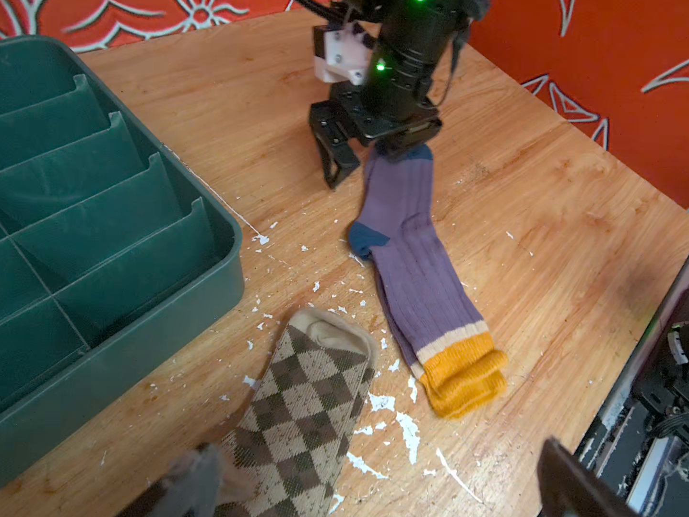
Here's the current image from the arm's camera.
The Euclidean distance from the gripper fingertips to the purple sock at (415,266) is 266 mm.
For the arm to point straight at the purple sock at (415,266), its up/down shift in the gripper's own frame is 61 mm down.
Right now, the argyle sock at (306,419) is 183 mm from the gripper tips.
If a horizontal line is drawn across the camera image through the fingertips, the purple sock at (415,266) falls above it.
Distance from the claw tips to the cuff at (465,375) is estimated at 225 mm.
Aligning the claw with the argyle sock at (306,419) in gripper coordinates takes 52 mm left and 126 mm down.
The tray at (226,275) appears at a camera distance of 242 mm.
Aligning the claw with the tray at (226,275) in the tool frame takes 108 mm left and 21 mm down.
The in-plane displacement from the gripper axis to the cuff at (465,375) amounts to 87 mm right and 124 mm down.
